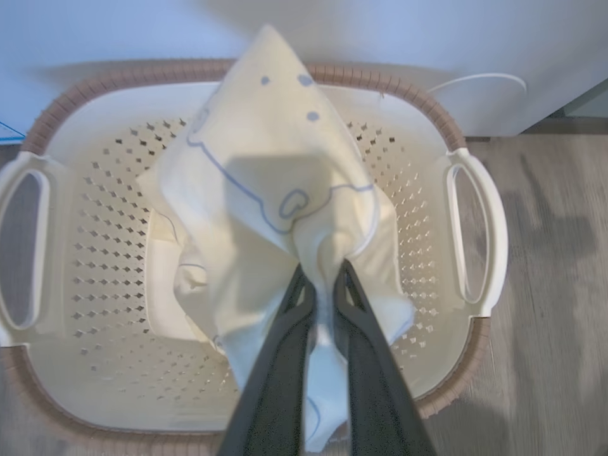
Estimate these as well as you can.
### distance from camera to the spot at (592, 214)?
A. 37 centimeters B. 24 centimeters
A

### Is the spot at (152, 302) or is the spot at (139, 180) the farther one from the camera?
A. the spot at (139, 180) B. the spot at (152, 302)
B

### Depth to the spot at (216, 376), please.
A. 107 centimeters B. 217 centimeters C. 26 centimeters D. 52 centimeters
C

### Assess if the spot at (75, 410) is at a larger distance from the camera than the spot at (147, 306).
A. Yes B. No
B

